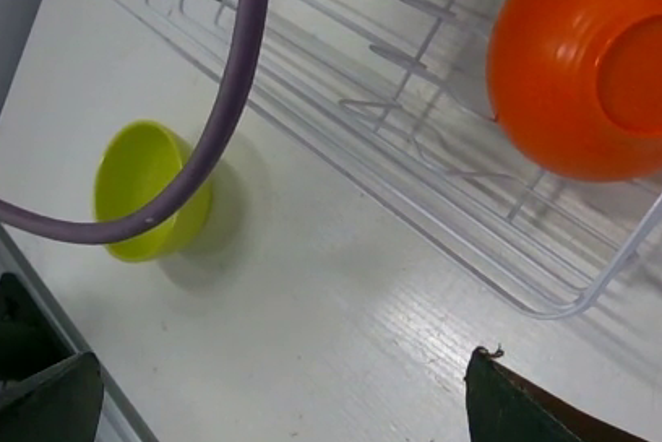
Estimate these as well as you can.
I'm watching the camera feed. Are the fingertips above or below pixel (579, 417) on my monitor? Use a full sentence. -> The fingertips appear above pixel (579, 417) in the frame.
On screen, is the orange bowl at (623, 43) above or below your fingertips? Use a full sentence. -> In the picture, the orange bowl at (623, 43) is above the fingertips.
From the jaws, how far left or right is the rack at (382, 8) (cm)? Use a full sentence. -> The off-center distance of the rack at (382, 8) from the gripper centerline is 5.6 centimeters right.
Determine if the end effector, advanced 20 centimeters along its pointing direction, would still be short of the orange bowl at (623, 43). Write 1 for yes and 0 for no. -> 0
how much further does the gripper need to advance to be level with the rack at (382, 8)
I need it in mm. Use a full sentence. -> Only counting the approach direction, the rack at (382, 8) is forward of the fingertip plane by 347 millimeters.
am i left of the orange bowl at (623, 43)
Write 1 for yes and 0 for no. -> 1
